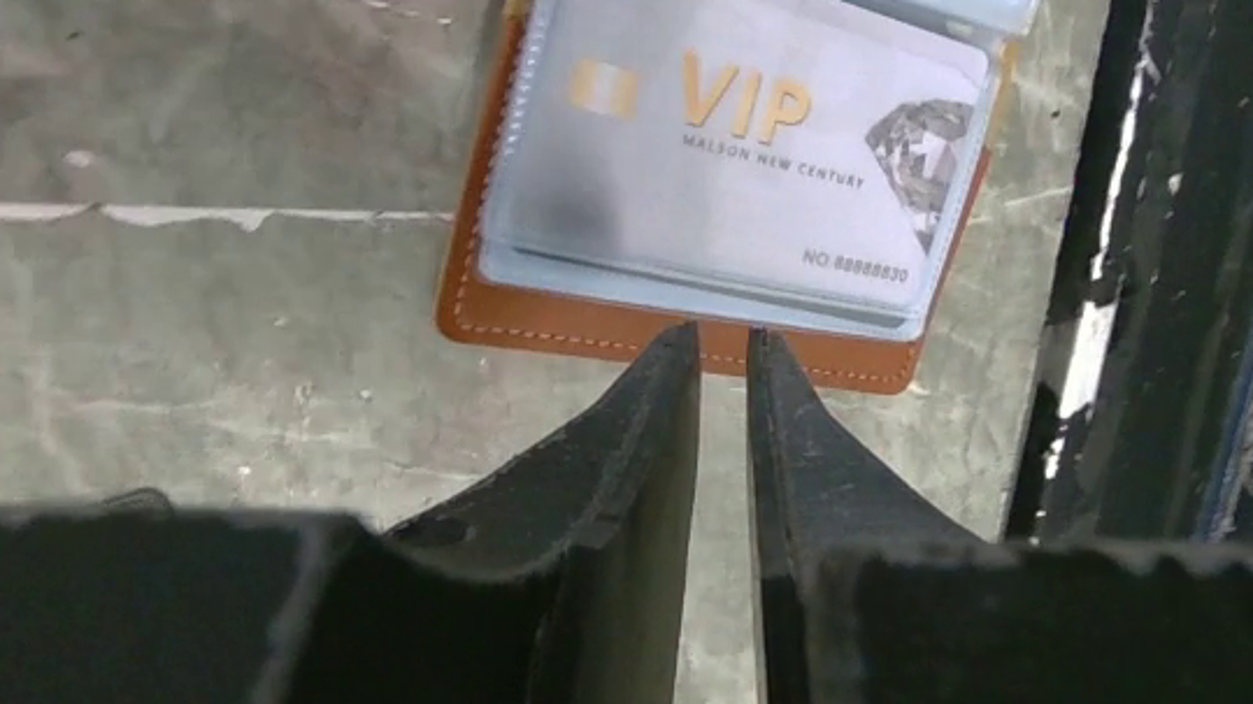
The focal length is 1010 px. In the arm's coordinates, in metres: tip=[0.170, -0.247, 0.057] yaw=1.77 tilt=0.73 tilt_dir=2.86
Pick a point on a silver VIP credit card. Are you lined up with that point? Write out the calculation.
Silver VIP credit card: pixel (742, 152)
Going straight down, the gripper lands at: (648, 277)
Offset right in the picture ≈ 0.018 m
Offset up in the picture ≈ 0.023 m
Picture right, in the arm's axes = (cos(yaw), sin(yaw)) = (cos(1.77), sin(1.77)) = (-0.198, 0.980)
Picture up, in the arm's axes = (-sin(yaw), cos(yaw)) = (-0.980, -0.198)
Move = offset right × picture right + offset up × picture up = 0.018 × (-0.198, 0.980) + 0.023 × (-0.980, -0.198) = (-0.026, 0.013) m
Goal = tip + move = (0.170, -0.247) + (-0.026, 0.013) = (0.144, -0.234) m
Length of the move = √((-0.026)² + 0.013²) = 0.029 m
Lined up (within 0.02 m)? 0.029 ≥ 0.02, so no
